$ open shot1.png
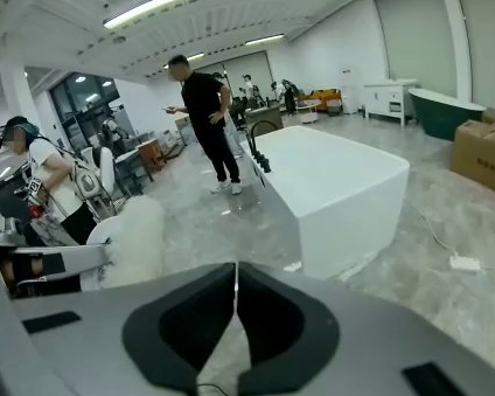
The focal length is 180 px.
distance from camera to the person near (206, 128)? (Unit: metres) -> about 1.89 meters
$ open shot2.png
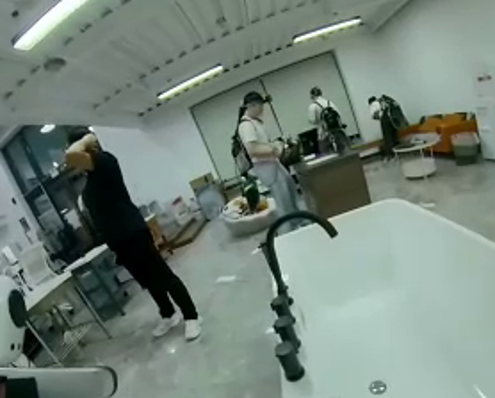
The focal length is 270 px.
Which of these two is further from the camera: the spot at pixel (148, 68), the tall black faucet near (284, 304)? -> the spot at pixel (148, 68)
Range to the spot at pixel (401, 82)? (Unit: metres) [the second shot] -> about 5.38 meters
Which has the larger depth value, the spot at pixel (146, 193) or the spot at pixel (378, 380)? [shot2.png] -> the spot at pixel (146, 193)
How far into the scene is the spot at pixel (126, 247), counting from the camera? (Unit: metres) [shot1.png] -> about 0.16 meters
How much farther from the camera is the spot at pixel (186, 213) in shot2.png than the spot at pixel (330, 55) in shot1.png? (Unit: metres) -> 2.62 meters
